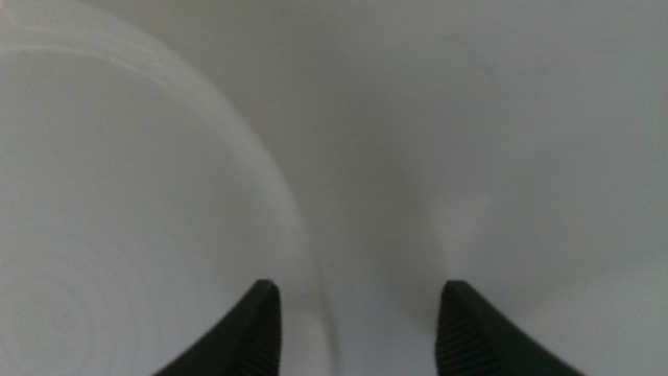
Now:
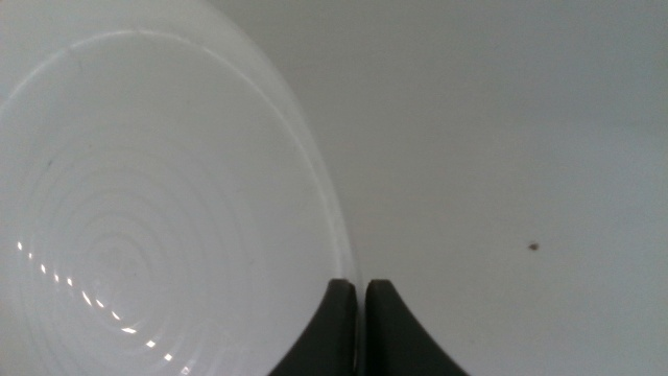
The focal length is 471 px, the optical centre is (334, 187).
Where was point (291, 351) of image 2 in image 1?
on the gripper
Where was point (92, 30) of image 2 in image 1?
out of view
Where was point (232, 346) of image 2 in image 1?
out of view
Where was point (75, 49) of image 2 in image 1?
out of view
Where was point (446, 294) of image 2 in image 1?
out of view
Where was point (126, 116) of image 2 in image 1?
out of view
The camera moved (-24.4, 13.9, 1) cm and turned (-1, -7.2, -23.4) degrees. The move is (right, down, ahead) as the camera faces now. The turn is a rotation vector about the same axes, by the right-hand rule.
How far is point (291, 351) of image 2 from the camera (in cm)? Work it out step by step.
Match in image 1: it moves with the camera, so can't triangulate
Depth by eye ≈ 8.2 cm
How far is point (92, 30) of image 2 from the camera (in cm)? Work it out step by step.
Match in image 1: out of view, so can't triangulate
Depth by eye ≈ 14.5 cm
